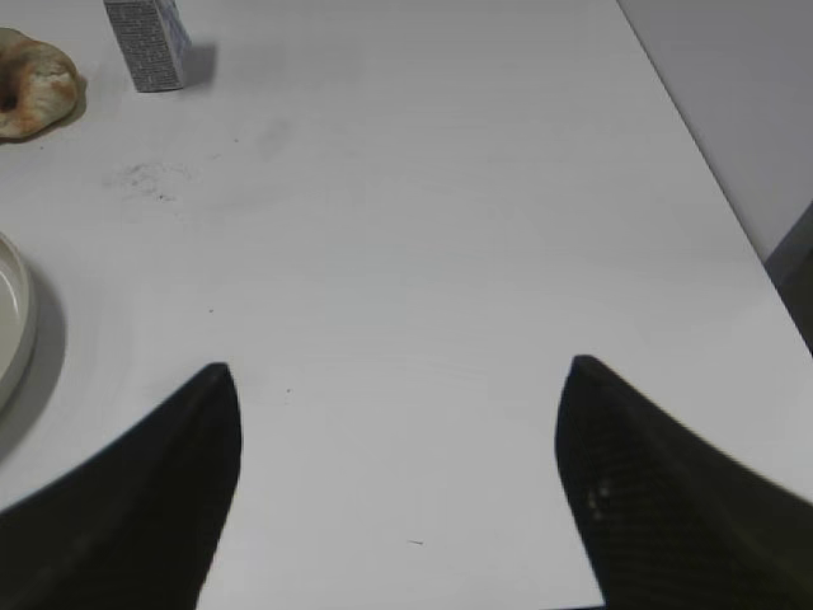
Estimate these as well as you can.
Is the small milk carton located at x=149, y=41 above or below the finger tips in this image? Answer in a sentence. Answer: In the image, the small milk carton located at x=149, y=41 is above the finger tips.
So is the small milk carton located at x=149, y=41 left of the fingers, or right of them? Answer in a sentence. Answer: To bring the tool in line with the small milk carton located at x=149, y=41, nudge it left.
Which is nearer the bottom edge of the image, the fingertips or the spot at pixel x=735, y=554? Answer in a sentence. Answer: The spot at pixel x=735, y=554 is nearer the bottom of the image than the fingertips.
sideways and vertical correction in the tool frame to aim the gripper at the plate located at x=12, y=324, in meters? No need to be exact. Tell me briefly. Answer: You'd move 0.22 m left and 0.10 m down.
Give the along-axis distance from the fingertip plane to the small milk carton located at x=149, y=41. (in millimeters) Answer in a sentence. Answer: Looking down the gripper's axis, the fingertips are behind the small milk carton located at x=149, y=41 by 406 mm.
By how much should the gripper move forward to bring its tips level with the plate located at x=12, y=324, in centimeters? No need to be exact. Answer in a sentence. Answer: Counting only the direction the gripper points, the plate located at x=12, y=324 is ahead of the jaw tips by 23 cm.
